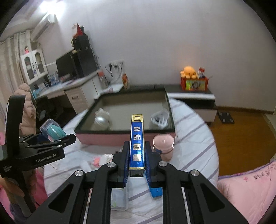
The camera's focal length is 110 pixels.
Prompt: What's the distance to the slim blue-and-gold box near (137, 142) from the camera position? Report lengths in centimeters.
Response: It's roughly 10.6 centimeters from the lens.

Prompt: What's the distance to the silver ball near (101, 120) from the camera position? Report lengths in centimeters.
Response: It's roughly 31.9 centimeters from the lens.

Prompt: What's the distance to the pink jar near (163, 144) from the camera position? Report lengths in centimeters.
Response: It's roughly 20.6 centimeters from the lens.

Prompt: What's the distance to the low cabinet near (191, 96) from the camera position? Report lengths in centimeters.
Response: It's roughly 101.6 centimeters from the lens.

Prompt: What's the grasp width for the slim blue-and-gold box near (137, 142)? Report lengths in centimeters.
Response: Something like 1.4 centimeters.

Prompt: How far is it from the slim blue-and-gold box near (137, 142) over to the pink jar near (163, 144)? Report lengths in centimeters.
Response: It's about 11.8 centimeters.

